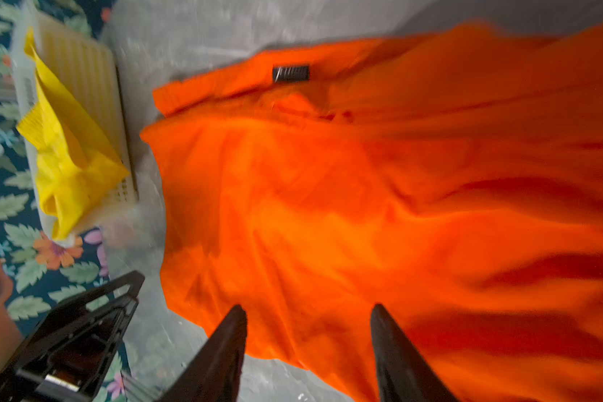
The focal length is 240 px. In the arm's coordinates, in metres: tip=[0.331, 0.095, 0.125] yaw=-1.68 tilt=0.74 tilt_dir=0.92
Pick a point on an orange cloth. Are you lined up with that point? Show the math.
Orange cloth: at (425, 182)
Going straight down, the gripper lands at: (386, 241)
Offset right in the image ≈ 0.023 m
Offset up in the image ≈ 0.041 m
Image right, in the arm's axes = (cos(yaw), sin(yaw)) = (cos(-1.68), sin(-1.68)) = (-0.109, -0.994)
Image up, in the arm's axes = (-sin(yaw), cos(yaw)) = (0.994, -0.109)
Move = offset right · image right + offset up · image up = 0.023 · (-0.109, -0.994) + 0.041 · (0.994, -0.109) = (0.038, -0.027) m
New position = tip + move = (0.331, 0.095) + (0.038, -0.027) = (0.369, 0.068) m
Distance to move = √(0.038² + (-0.027)²) = 0.047 m
Lined up (within 0.02 m)? 0.047 ≥ 0.02, so no
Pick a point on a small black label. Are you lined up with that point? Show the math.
Small black label: at (286, 74)
Going straight down, the gripper lands at: (386, 241)
Offset right in the image ≈ -0.099 m
Offset up in the image ≈ 0.123 m
Image right, in the arm's axes = (cos(yaw), sin(yaw)) = (cos(-1.68), sin(-1.68)) = (-0.109, -0.994)
Image up, in the arm's axes = (-sin(yaw), cos(yaw)) = (0.994, -0.109)
Move = offset right · image right + offset up · image up = -0.099 · (-0.109, -0.994) + 0.123 · (0.994, -0.109) = (0.133, 0.085) m
New position = tip + move = (0.331, 0.095) + (0.133, 0.085) = (0.464, 0.180) m
Distance to move = √(0.133² + 0.085²) = 0.158 m
Lined up (within 0.02 m)? 0.158 ≥ 0.02, so no
